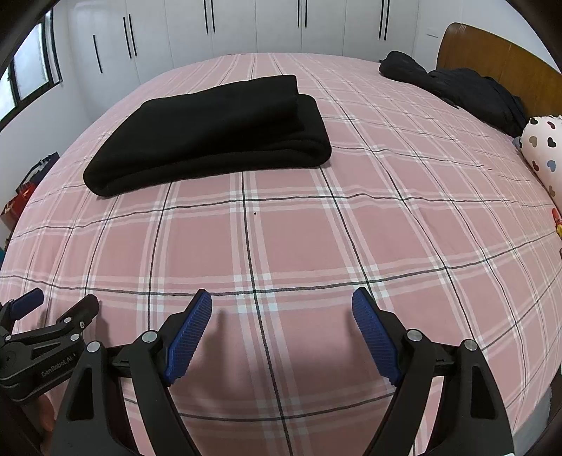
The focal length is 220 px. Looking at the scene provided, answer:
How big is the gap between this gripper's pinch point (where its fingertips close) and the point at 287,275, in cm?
2.8

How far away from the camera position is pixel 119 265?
154 mm

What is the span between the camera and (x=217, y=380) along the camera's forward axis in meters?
0.11

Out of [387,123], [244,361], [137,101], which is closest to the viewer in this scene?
[244,361]

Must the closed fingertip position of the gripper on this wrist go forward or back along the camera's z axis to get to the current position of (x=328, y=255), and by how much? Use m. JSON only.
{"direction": "forward", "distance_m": 0.037}

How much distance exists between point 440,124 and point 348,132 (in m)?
0.31

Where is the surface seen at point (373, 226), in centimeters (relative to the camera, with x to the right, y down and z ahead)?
(8.0, -0.8, 18.5)

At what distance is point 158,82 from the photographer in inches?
24.06

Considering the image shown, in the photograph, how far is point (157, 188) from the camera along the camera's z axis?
21.1cm

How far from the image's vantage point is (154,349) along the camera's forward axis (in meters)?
0.07

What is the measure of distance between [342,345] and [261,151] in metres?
0.20

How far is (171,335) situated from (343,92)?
0.53 meters

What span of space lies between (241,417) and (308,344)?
66mm

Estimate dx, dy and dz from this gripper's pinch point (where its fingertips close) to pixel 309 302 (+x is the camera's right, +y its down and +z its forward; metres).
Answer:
(0.016, 0.009, 0.016)

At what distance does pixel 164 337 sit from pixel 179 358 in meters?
0.01

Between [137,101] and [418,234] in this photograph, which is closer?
[418,234]

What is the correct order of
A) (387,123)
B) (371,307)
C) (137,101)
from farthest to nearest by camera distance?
(137,101)
(387,123)
(371,307)

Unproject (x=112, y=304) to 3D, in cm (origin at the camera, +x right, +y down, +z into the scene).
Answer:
(-14.5, 5.8, 13.2)

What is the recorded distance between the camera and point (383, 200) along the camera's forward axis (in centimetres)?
20.5

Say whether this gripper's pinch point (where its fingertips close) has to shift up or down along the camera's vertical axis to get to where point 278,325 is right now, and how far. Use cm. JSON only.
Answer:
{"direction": "down", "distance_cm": 2.3}

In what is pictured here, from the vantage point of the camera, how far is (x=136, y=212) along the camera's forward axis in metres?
0.19

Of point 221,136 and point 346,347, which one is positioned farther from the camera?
point 221,136

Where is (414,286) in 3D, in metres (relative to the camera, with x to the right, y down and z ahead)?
(0.104, 0.041, 0.150)

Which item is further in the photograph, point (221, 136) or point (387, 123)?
point (387, 123)

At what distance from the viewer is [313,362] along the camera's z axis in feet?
0.39

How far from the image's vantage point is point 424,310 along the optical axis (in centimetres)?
13.7

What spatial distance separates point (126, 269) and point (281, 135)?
0.21m
